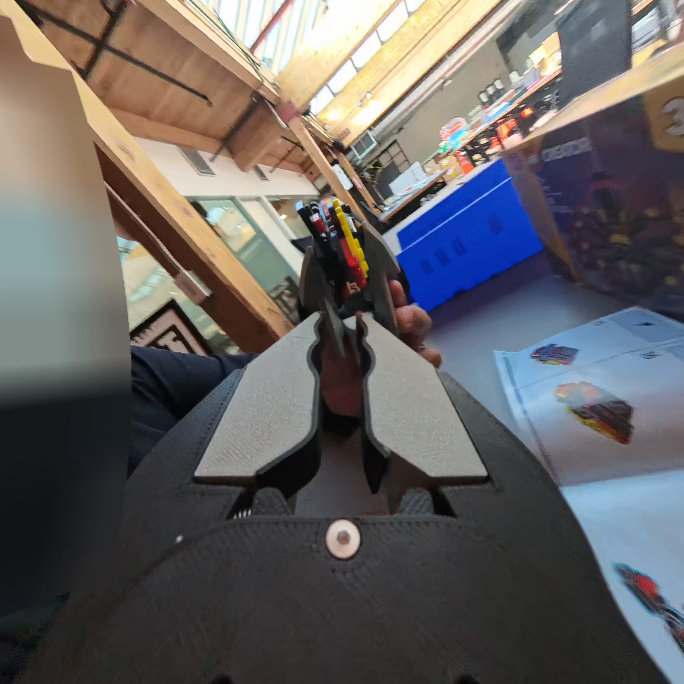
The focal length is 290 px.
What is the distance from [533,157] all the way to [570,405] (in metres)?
0.187

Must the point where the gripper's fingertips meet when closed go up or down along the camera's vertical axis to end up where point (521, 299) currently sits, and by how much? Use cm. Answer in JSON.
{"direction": "up", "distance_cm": 3.3}

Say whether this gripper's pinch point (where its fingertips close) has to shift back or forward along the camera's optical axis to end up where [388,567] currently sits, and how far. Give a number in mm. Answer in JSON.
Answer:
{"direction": "back", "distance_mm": 106}

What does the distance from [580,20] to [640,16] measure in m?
2.604

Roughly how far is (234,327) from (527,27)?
719.9cm

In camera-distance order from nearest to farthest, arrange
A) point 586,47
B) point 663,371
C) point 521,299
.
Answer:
point 663,371 < point 521,299 < point 586,47

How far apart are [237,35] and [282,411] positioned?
586.5 centimetres

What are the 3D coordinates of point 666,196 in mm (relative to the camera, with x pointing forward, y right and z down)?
(141, 159, -71)

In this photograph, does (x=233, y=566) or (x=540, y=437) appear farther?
(x=540, y=437)

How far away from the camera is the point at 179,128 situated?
12.793 feet

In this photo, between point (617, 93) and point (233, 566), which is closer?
point (233, 566)

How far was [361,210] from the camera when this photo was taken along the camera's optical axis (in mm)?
4839

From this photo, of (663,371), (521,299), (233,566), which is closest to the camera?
(233,566)

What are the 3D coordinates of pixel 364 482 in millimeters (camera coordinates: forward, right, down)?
(249, 20, 121)

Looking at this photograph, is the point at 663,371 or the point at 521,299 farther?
the point at 521,299

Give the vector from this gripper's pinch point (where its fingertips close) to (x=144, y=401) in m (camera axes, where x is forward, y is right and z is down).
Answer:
(0.199, -0.241, 0.087)

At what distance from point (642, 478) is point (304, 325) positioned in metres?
0.174

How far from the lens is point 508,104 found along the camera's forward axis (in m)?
3.611

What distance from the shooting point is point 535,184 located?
23.7cm

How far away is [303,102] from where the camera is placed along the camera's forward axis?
14.524 feet

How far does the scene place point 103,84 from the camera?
2.799 m

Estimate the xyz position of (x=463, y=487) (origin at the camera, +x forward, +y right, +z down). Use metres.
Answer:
(0.062, 0.026, 0.032)

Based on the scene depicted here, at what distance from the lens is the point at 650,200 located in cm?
15.0

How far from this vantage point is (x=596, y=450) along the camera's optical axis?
147mm

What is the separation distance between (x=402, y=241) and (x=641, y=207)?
44.3 centimetres

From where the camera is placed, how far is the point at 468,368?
28.0cm

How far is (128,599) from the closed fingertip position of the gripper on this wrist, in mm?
126
